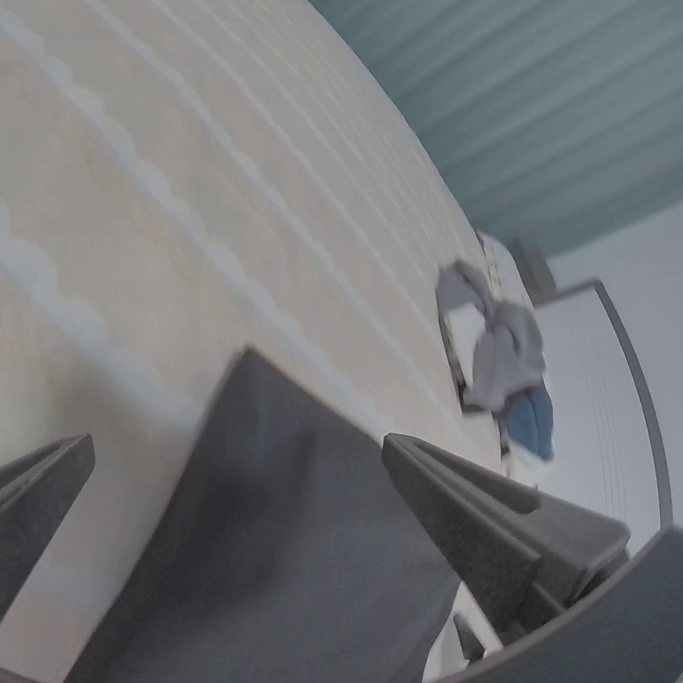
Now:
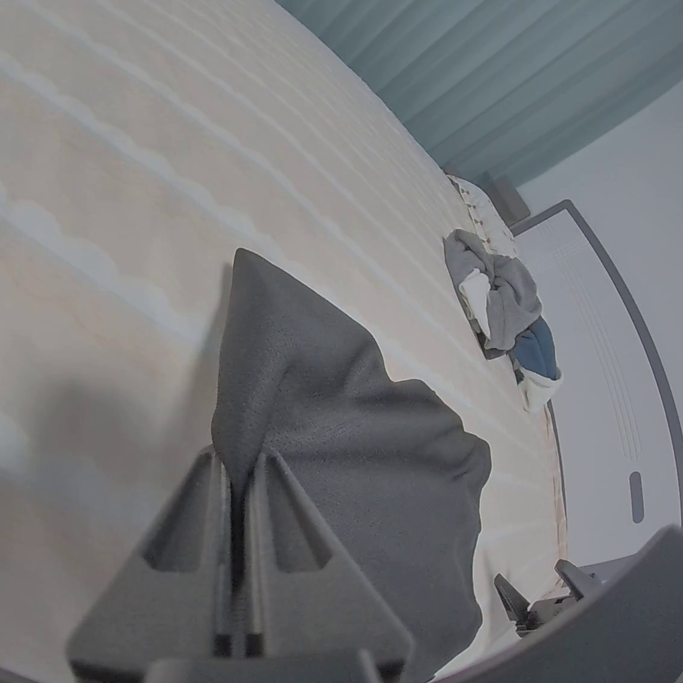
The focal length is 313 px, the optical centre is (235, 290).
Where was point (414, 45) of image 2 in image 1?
[462, 91]
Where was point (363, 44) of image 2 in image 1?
[410, 83]
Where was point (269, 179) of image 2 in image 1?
[172, 89]
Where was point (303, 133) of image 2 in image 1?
[265, 87]
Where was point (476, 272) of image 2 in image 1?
[470, 307]
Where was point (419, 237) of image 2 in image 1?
[401, 245]
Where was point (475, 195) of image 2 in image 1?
[499, 253]
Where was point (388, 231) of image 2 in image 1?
[350, 213]
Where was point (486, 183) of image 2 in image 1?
[514, 247]
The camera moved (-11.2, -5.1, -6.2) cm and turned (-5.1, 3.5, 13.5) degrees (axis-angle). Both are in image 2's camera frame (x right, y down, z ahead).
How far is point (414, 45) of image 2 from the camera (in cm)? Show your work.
Same point in image 1: (462, 91)
Lens distortion: too large to triangulate
Depth by eye ≈ 101.0 cm
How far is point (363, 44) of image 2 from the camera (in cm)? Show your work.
Same point in image 1: (410, 83)
Lens distortion: too large to triangulate
Depth by eye ≈ 107.6 cm
